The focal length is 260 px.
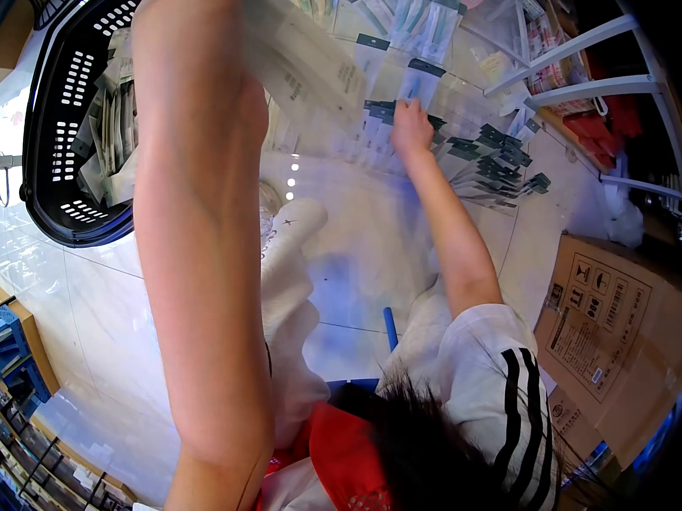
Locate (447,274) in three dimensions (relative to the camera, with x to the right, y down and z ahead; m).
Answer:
(0.139, 0.024, 0.320)

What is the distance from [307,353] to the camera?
0.714 metres

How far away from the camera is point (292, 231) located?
0.335 metres

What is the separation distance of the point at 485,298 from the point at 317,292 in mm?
489

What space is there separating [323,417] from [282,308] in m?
0.124

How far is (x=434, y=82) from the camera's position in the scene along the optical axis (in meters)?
0.436

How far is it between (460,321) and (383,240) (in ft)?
1.452

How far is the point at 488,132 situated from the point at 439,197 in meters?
0.283

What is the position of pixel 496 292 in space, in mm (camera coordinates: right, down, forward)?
(181, 42, 264)

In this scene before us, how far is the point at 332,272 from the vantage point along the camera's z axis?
2.254 feet

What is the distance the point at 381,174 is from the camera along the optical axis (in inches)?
24.19

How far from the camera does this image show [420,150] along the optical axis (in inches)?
14.09

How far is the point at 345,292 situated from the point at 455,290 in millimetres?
425

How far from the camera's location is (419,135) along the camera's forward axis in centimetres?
35.9

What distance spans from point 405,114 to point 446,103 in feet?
1.043

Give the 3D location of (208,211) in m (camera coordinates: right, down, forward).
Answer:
(-0.045, -0.015, 0.080)

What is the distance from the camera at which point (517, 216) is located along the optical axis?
684mm

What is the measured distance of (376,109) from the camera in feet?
1.443
